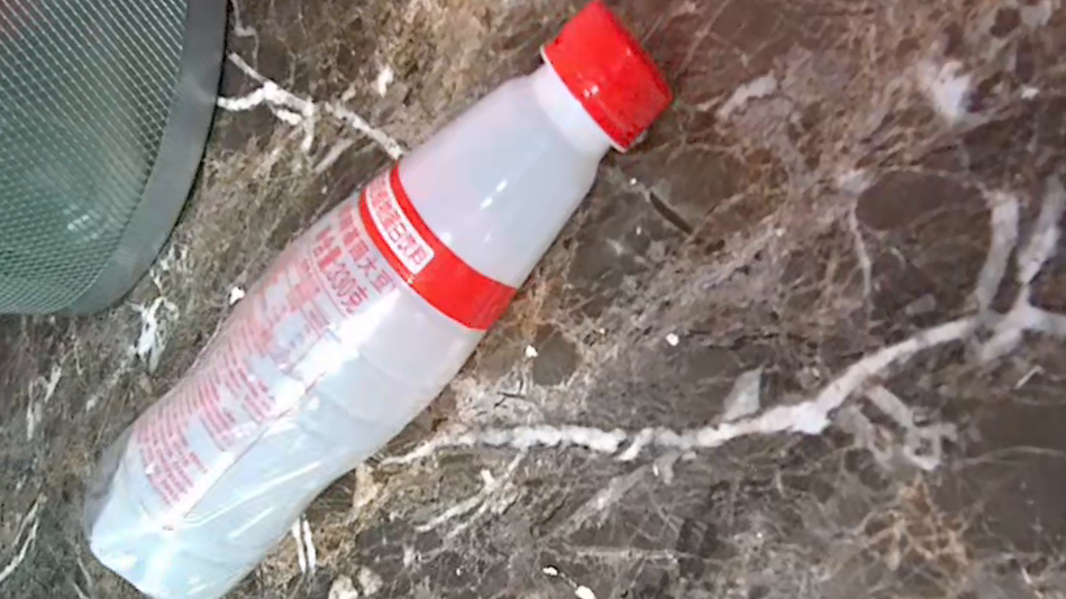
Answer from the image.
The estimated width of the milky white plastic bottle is 51mm.
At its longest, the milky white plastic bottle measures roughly 198mm.
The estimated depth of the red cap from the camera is 204mm.
